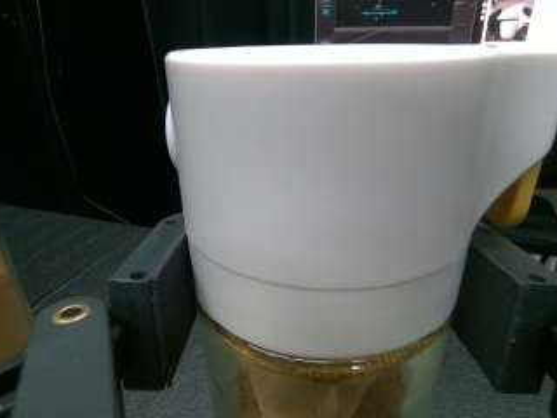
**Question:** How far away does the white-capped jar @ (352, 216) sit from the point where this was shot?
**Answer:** About 6 centimeters from the camera.

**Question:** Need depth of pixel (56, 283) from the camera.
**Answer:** It's 28 centimeters away.

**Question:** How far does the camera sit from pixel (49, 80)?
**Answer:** It's about 108 centimeters away.

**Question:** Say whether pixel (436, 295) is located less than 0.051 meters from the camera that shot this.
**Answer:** no

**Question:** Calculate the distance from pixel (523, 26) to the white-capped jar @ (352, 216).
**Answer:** Looks like 209 centimeters.

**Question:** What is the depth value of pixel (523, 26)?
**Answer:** Depth: 165 centimeters.

